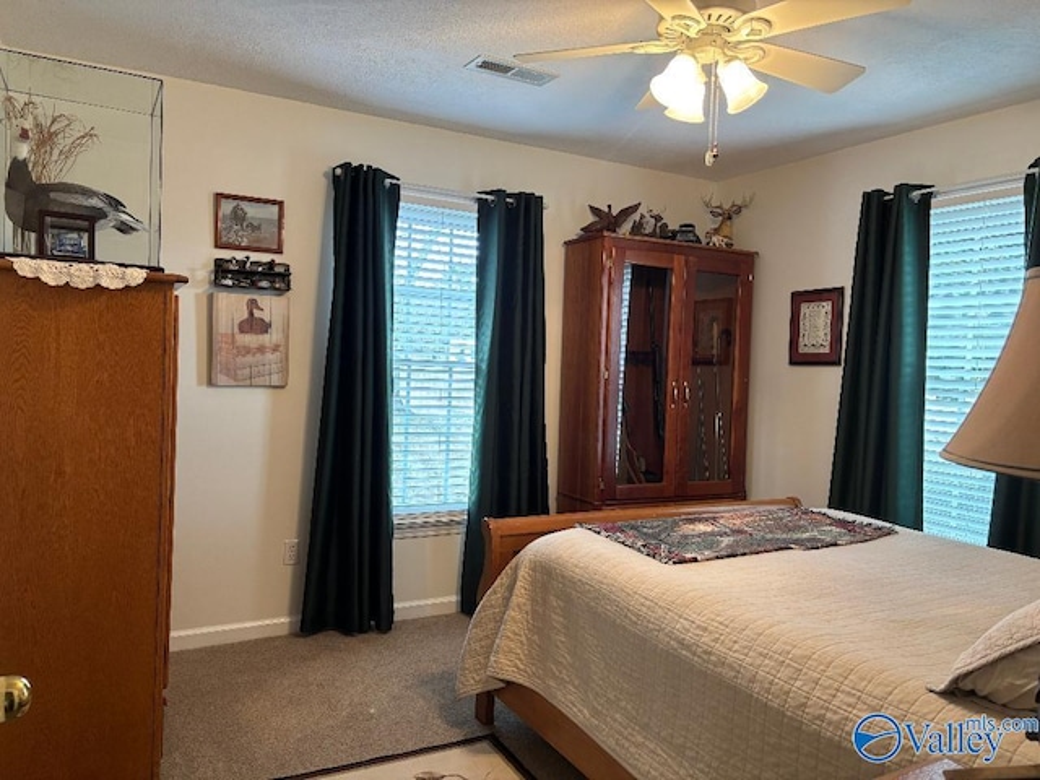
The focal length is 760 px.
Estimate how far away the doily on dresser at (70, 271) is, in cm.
177.8
